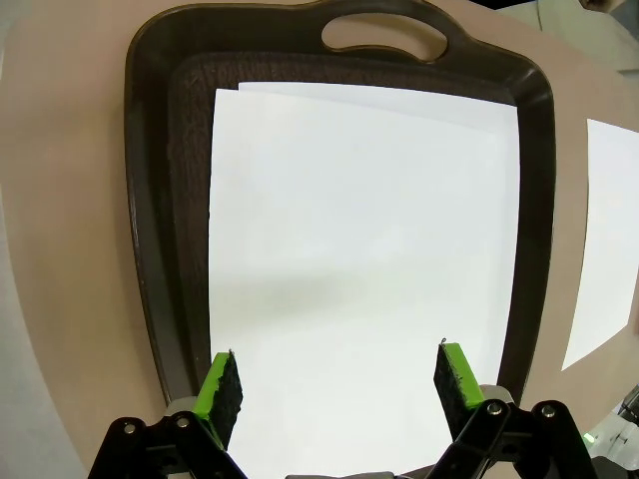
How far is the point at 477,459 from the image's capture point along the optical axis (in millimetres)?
72

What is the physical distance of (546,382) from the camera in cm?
34.5

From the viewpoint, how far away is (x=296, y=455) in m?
0.234

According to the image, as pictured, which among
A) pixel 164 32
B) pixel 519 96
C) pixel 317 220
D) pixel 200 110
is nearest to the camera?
pixel 164 32

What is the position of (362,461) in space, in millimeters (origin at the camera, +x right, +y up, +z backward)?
(37, -178, -257)

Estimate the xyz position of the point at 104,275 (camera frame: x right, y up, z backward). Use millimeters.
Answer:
(-119, -18, -178)

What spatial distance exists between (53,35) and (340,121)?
0.179m

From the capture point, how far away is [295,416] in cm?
22.6

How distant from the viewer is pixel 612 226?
0.336 m

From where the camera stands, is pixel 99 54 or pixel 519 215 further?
pixel 519 215

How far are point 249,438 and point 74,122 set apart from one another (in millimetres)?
224

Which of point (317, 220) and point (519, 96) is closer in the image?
point (317, 220)

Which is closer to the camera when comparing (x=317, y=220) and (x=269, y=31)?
(x=269, y=31)

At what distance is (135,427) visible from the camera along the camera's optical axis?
8.3 centimetres

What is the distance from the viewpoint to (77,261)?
171mm

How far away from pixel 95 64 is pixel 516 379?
39.9 centimetres

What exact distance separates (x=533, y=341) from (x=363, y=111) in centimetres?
24.0

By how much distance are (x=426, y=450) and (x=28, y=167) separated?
0.373 meters

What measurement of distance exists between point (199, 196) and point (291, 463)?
20.0 cm

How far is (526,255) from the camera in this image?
26.2cm

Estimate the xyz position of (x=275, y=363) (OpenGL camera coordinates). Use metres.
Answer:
(-0.026, -0.074, -0.213)

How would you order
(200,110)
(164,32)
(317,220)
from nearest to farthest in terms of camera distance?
(164,32), (200,110), (317,220)

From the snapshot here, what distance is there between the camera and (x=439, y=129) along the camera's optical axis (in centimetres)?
22.0
